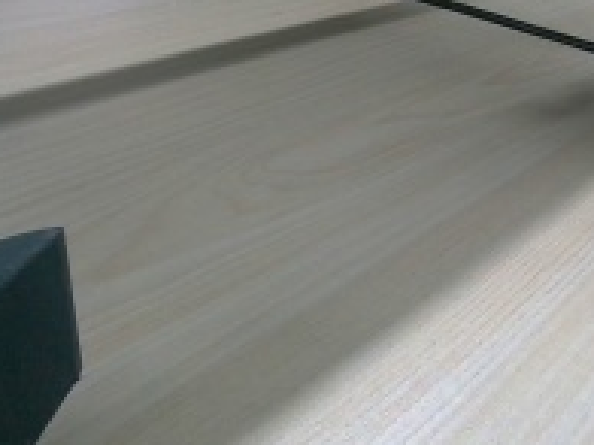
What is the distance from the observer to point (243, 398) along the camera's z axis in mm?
148

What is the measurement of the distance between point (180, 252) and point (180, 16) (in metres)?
0.236

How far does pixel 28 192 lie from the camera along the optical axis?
215mm

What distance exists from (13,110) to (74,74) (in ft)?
0.143

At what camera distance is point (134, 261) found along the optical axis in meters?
0.187

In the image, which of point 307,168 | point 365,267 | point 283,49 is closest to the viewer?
point 365,267

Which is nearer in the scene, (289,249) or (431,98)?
(289,249)

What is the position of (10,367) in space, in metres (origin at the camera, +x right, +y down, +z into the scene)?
(-0.034, 0.017, 0.081)

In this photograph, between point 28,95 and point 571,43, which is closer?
point 28,95

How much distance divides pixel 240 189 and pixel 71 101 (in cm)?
10.0

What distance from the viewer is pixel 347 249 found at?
197 millimetres

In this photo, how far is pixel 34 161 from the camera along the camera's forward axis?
0.232m

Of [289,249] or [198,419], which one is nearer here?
[198,419]

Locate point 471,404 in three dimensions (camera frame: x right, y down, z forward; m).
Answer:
(0.040, 0.041, 0.149)

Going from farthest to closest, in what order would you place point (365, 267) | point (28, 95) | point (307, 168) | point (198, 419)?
point (28, 95), point (307, 168), point (365, 267), point (198, 419)

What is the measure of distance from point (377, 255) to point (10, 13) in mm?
284

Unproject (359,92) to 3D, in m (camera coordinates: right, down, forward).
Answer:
(0.029, -0.060, 0.301)

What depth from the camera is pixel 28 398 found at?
0.085 metres

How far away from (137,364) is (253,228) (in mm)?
62

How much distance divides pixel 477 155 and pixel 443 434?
137 mm

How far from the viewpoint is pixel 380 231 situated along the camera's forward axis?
0.205m

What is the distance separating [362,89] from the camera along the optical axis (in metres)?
0.303

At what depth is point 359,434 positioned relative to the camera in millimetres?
141
